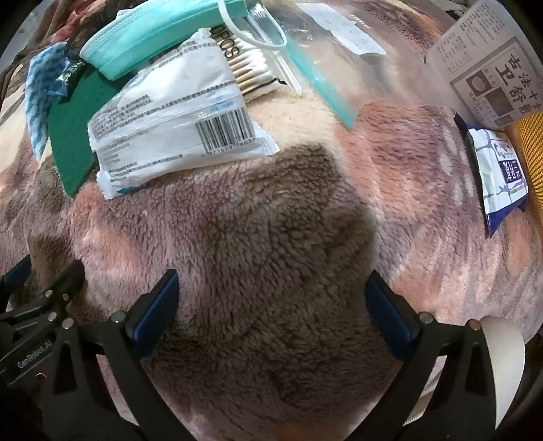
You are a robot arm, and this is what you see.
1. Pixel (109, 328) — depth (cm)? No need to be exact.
5 cm.
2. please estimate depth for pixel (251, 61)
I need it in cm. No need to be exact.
9 cm.
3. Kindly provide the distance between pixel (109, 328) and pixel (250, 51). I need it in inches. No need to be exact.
6 in.
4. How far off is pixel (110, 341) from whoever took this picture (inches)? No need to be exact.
2 in.
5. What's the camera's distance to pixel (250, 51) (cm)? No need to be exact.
9 cm.
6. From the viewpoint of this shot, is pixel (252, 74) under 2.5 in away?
No.
